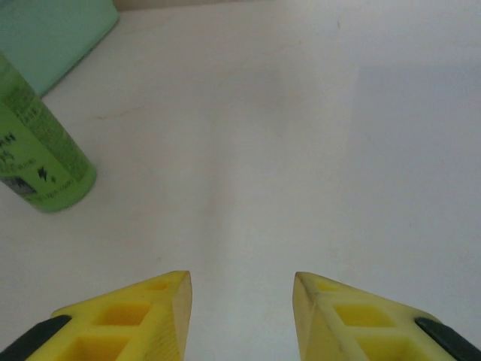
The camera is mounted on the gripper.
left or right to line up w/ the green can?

Left

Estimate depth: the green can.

17.9 cm

